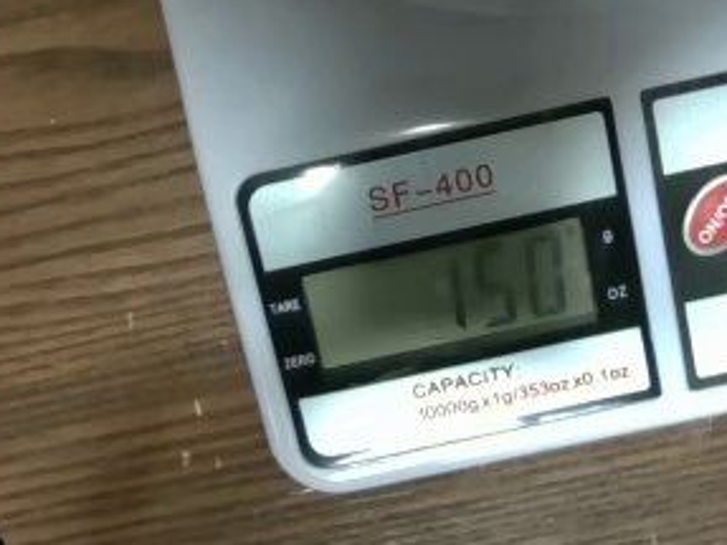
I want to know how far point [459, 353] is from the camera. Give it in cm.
15 centimeters

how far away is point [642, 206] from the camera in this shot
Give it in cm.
15 centimeters

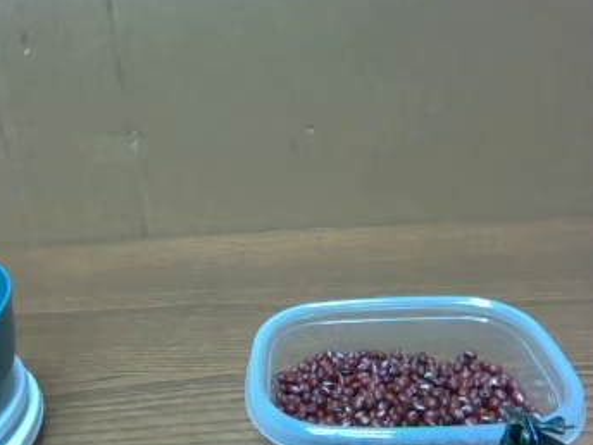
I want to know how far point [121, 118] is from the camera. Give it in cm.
59 centimeters

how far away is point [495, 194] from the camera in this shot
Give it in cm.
62 centimeters

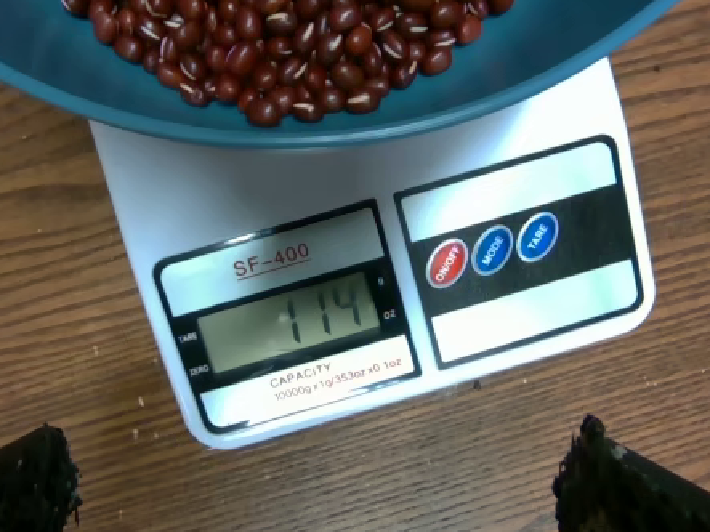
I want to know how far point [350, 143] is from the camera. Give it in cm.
7 centimeters

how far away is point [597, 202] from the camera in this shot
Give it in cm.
16 centimeters

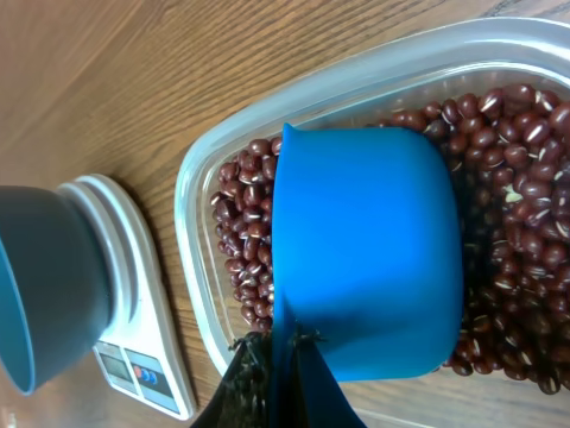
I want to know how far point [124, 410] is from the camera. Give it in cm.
44 centimeters

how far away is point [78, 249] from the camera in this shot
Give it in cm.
28 centimeters

